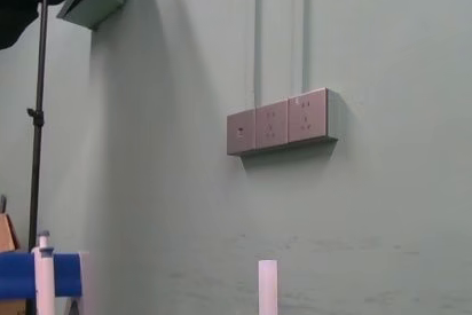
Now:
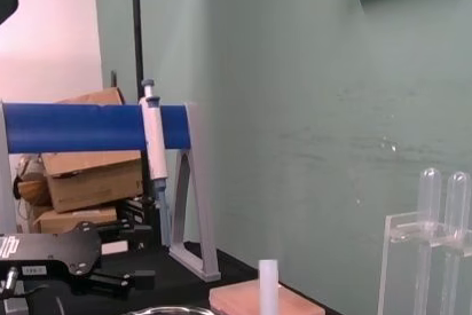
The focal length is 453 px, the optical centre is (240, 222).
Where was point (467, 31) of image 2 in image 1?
[328, 201]
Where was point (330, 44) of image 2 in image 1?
[218, 197]
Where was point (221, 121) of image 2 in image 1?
[114, 256]
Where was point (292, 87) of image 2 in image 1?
[184, 231]
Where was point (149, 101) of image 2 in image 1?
[42, 251]
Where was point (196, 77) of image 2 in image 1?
[91, 211]
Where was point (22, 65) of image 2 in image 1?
out of view
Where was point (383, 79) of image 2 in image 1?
[263, 233]
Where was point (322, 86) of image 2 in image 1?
[211, 233]
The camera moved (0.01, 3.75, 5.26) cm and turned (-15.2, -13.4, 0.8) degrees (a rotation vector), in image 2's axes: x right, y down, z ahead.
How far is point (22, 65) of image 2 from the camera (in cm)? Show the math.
Match in image 1: out of view, so can't triangulate
Depth by eye ≈ 237.8 cm
